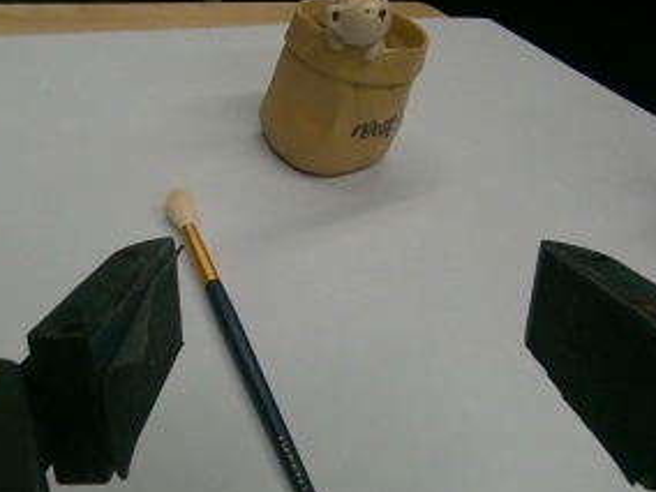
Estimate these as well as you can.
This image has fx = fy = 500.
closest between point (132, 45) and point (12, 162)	point (12, 162)
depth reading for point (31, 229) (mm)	211
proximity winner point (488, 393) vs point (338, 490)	point (338, 490)
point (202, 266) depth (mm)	216
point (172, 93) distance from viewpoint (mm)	320
